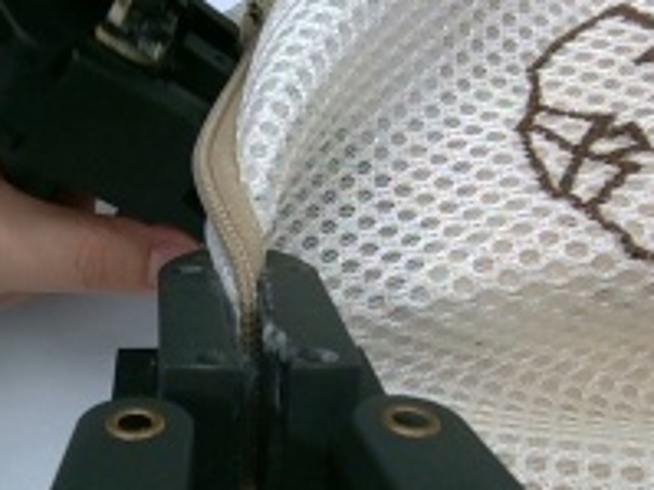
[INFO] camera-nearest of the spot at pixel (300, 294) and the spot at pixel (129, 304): the spot at pixel (300, 294)
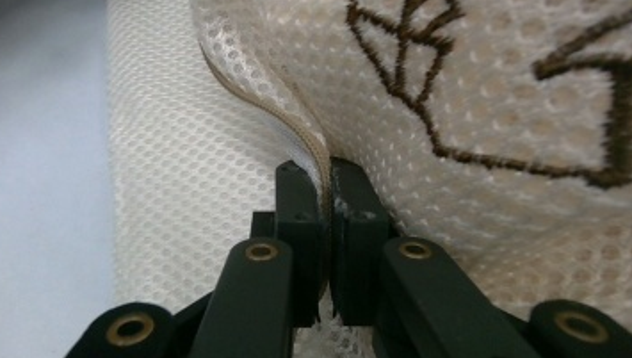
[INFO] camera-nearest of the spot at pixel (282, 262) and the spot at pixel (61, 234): the spot at pixel (282, 262)
